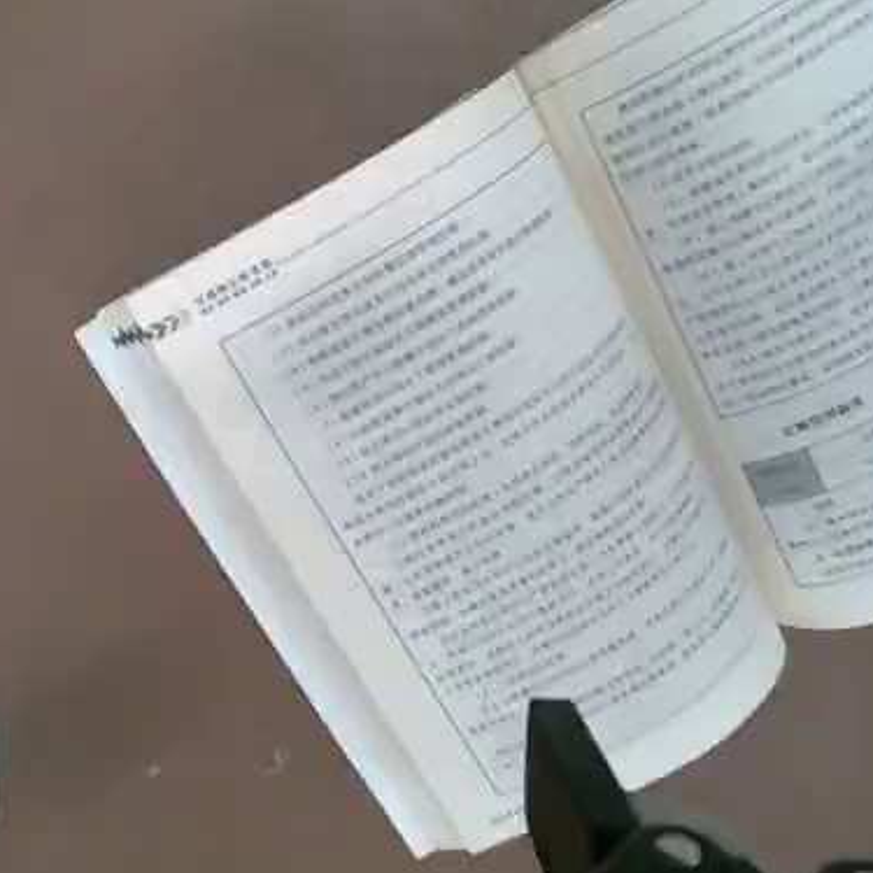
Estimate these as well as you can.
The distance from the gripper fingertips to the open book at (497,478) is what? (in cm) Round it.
15 centimetres
